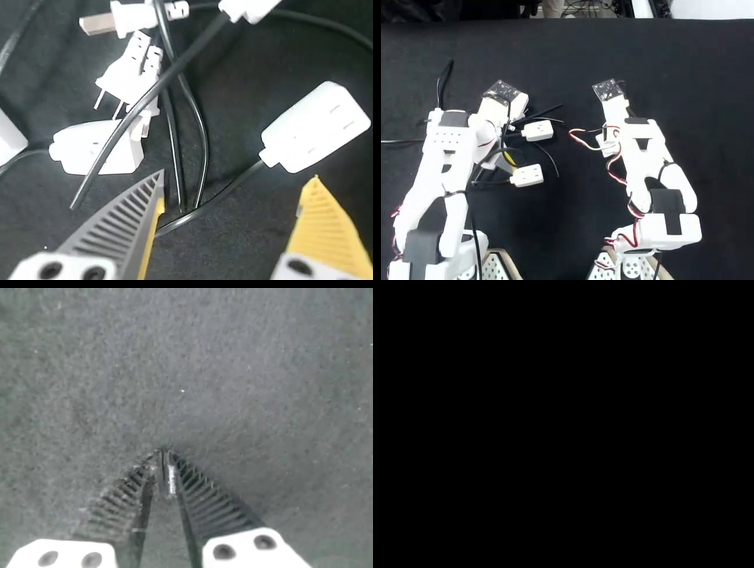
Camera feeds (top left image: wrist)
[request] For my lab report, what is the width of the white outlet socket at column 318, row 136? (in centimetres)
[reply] 3 centimetres
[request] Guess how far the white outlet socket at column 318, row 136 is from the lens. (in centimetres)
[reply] 14 centimetres
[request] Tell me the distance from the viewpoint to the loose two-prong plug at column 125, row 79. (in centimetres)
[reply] 15 centimetres
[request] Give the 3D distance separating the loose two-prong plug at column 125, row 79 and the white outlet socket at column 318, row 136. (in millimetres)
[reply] 110 millimetres
